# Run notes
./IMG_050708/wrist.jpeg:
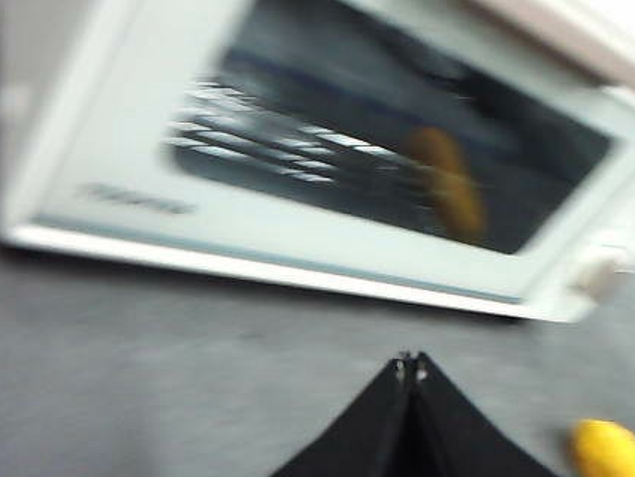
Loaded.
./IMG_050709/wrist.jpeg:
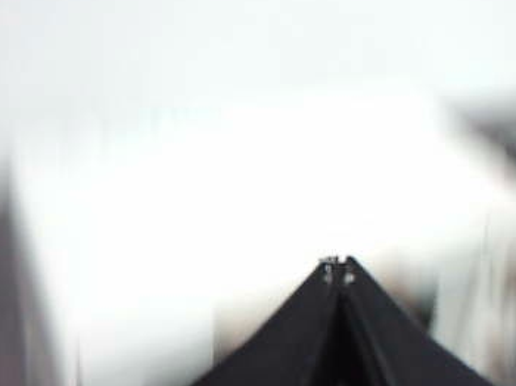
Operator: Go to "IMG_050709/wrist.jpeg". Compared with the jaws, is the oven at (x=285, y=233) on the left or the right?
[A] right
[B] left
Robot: B
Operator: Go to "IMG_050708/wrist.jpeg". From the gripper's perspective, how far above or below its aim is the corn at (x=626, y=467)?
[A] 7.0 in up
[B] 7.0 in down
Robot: B
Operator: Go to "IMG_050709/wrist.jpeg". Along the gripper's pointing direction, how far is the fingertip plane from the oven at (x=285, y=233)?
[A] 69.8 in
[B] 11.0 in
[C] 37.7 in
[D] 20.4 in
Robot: B
